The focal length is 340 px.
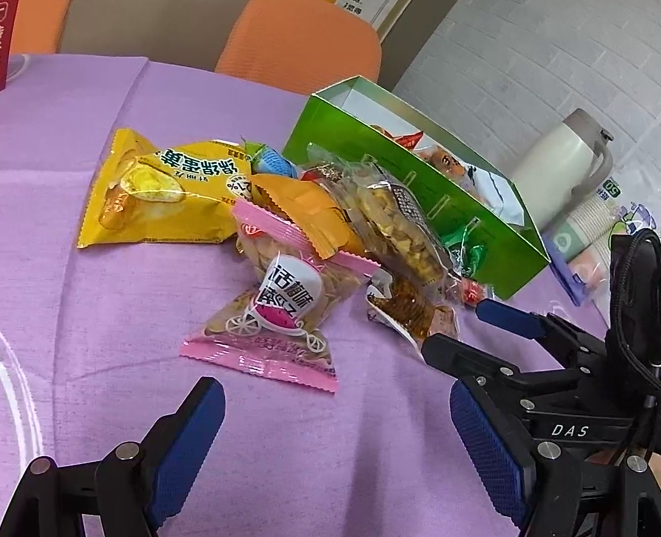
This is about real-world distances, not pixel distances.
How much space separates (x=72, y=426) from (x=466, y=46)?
1.115 m

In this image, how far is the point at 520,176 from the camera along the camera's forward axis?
546 mm

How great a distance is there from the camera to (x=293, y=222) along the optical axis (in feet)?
0.547

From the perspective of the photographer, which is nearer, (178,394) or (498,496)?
(498,496)

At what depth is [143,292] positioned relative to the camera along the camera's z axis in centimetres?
15.4

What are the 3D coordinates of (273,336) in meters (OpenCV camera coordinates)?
(-0.025, 0.030, 0.146)

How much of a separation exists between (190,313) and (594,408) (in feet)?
0.658

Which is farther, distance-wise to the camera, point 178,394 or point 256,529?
point 178,394

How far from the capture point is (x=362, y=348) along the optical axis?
0.654ft

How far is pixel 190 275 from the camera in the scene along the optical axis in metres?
0.175

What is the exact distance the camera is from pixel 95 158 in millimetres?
193

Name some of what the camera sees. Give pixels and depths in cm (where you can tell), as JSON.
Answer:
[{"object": "purple tablecloth", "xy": [32, 243]}, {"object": "pink packet", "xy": [275, 310], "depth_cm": 13.9}, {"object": "yellow packet", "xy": [159, 194], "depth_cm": 15.4}, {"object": "white flask", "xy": [563, 166], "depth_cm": 48.1}]

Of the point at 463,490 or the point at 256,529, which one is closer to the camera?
the point at 256,529

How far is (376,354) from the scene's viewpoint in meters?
0.201

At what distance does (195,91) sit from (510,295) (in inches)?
16.05

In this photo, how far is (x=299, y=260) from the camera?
0.488 ft

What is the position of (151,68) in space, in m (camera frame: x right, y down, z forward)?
(-0.217, -0.246, 0.321)

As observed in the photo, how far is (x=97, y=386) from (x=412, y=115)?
46.0 cm
